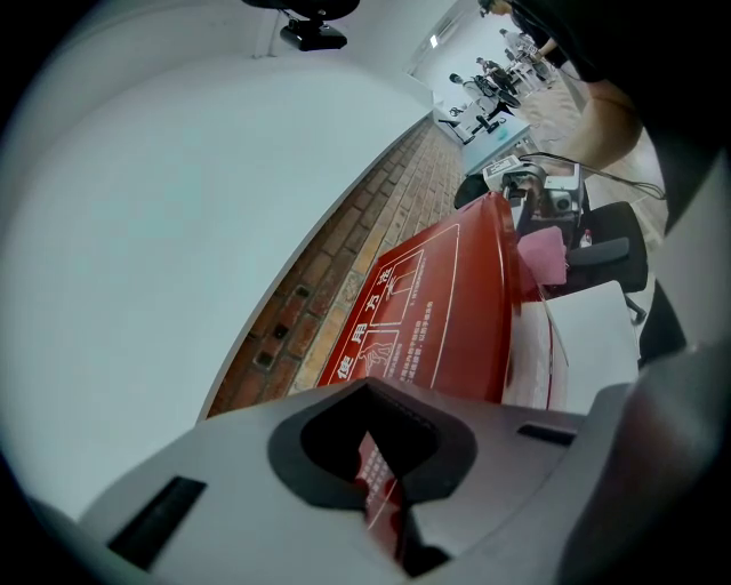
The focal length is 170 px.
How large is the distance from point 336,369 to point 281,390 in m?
0.30

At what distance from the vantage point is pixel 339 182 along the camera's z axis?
1.403 feet

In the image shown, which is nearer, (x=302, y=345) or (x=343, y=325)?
(x=302, y=345)

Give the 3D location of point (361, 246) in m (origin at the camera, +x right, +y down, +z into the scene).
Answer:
(-0.005, -0.165, 0.580)

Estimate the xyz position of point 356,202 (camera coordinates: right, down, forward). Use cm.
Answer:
(-2.3, -35.2, 62.0)

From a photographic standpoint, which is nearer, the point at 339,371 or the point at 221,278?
the point at 339,371

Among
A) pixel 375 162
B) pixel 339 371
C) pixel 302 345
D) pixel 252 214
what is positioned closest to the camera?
pixel 339 371

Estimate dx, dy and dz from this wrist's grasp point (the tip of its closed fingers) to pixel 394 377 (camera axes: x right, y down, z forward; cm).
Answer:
(1.6, 0.9, 1.1)

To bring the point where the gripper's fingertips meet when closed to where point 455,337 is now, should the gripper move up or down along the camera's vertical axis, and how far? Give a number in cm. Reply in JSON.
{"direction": "up", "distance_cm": 2.5}

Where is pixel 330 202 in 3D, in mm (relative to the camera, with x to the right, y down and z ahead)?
(-79, -227, 395)

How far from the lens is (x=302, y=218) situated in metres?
0.35

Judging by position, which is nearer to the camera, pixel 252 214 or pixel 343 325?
pixel 252 214

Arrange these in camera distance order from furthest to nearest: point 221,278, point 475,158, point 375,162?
1. point 475,158
2. point 375,162
3. point 221,278

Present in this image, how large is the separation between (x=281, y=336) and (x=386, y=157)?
1000 millimetres

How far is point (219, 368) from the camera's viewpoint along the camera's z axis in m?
0.22

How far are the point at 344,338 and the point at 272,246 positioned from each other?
0.24m

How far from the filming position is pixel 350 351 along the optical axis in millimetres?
178

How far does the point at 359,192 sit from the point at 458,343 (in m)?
0.70

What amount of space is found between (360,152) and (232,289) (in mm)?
589

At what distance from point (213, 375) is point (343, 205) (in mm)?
616

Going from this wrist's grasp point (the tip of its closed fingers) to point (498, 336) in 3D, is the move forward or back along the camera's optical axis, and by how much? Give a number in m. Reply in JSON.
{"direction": "back", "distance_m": 0.022}

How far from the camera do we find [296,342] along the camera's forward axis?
0.42 meters

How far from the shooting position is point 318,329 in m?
0.45

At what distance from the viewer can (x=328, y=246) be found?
52.4 centimetres

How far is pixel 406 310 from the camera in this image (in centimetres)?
14.5

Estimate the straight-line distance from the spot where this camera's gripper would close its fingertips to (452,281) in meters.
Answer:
0.09

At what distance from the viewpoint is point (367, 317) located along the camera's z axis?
190mm
